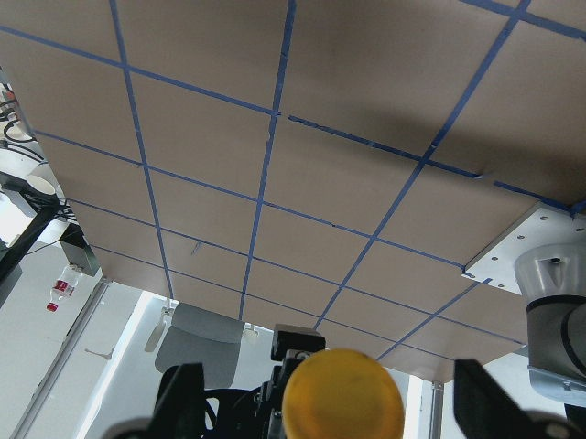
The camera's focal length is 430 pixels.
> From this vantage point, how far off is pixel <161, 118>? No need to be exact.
29 inches
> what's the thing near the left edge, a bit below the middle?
a clear bottle with a red label
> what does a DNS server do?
It translates domain names into IP addresses.
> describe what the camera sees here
A tilted view of a beige surface with a blue grid, with a round orange object at the bottom, a grey cylindrical device on a metal plate at the right, and some cables and a bottle at the left.
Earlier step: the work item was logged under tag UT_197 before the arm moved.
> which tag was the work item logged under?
It was logged under tag UT_197.
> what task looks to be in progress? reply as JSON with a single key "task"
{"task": "handling a round orange object with the gripper"}
